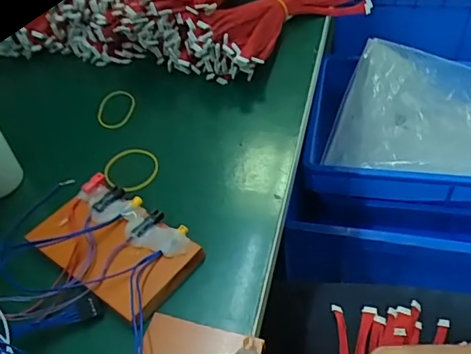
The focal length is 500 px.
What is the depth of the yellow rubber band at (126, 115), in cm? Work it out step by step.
Edges: (116, 90), (116, 128)
Actual size ≈ 3.8 cm
Size in pixels = 128 - 90 = 38 px
Depth = focal length × actual size / size in pixels = 500 × 3.8 / 38 = 50.0 cm
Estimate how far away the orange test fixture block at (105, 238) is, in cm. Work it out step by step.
Edges: (63, 204), (173, 292)
Actual size ≈ 10.3 cm
Size in pixels = √((173 - 63)² + (292 - 204)²) = 141 px
Depth = focal length × actual size / size in pixels = 500 × 10.3 / 141 = 36.5 cm
